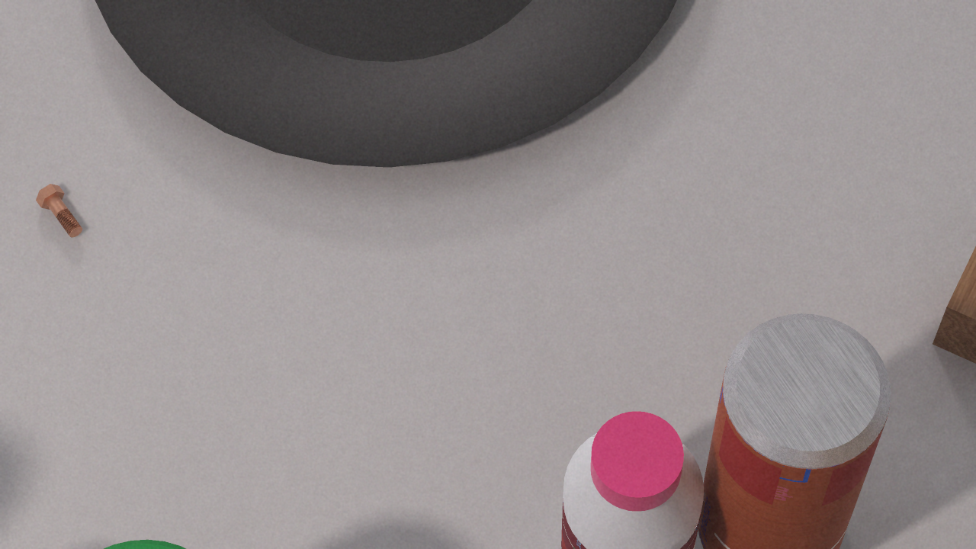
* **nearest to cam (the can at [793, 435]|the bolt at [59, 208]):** The can
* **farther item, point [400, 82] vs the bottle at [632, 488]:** Point [400, 82]
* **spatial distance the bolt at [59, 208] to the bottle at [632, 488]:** 28.3 cm
